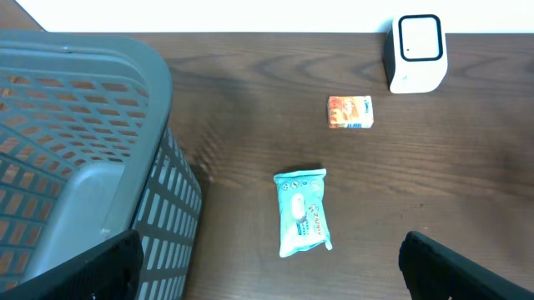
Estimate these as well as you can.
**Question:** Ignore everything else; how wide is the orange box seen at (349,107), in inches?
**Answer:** About 3.0 in.

